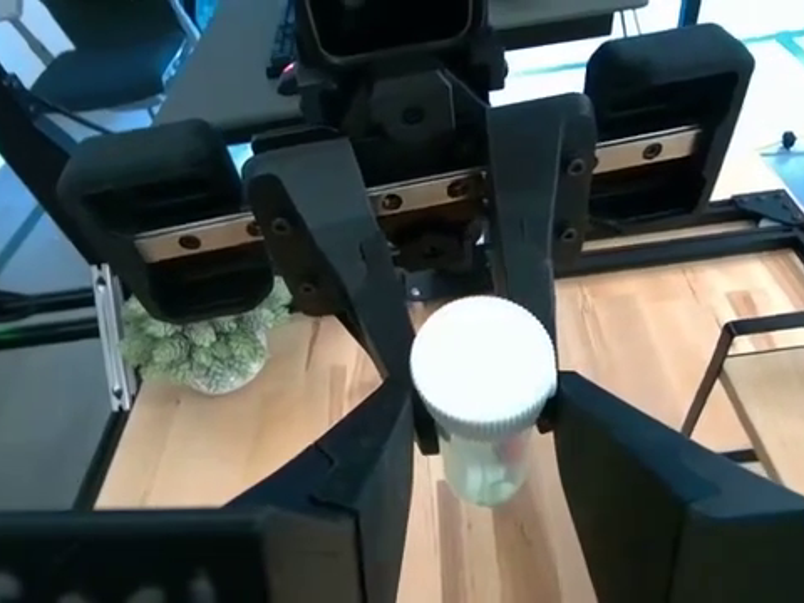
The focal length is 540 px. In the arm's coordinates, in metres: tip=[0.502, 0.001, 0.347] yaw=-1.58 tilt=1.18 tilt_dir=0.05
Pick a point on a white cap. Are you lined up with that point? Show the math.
White cap: pixel (484, 360)
Where the gripper would land if lowered vertically: (490, 394)
Gap right in the picture ≈ 0.000 m
Gap up in the picture ≈ -0.001 m
Picture right, in the arm's axes = (cos(yaw), sin(yaw)) = (cos(-1.58), sin(-1.58)) = (-0.009, -1.000)
Picture up, in the arm's axes = (-sin(yaw), cos(yaw)) = (1.000, -0.009)
Move = gap right × picture right + gap up × picture up = 0.000 × (-0.009, -1.000) + (-0.001) × (1.000, -0.009) = (-0.001, 0.000) m
Target = tip + move = (0.502, 0.001) + (-0.001, 0.000) = (0.501, 0.001) m
Length of the move = √((-0.001)² + 0.000²) = 0.001 m
Lined up (within 0.02 m)? 0.001 < 0.02, so yes
